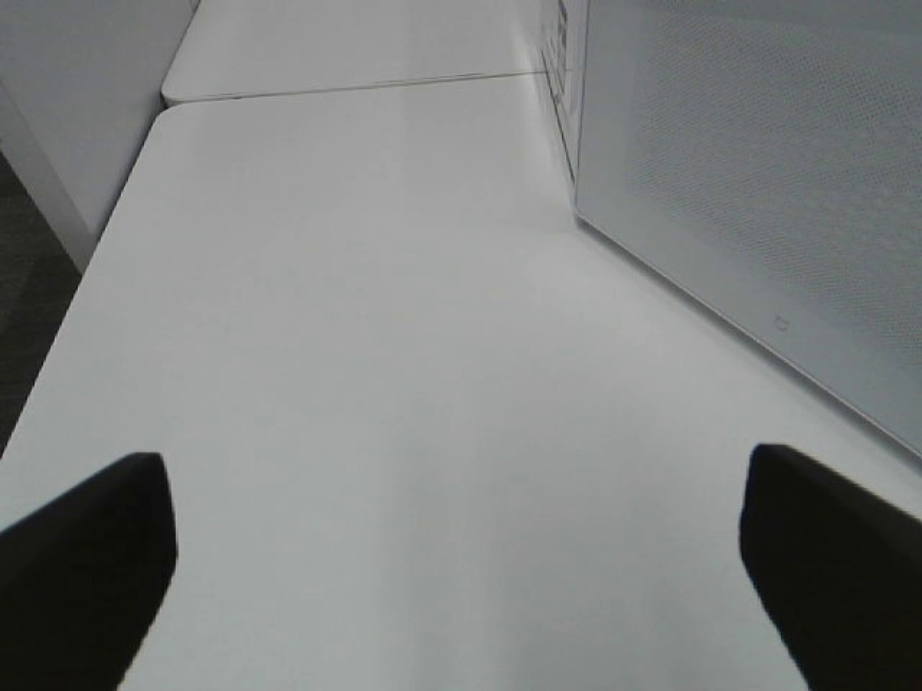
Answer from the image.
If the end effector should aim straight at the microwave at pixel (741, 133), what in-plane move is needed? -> 5.8 inches to the right; 1.2 inches up
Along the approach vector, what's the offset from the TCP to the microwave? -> 10.5 inches
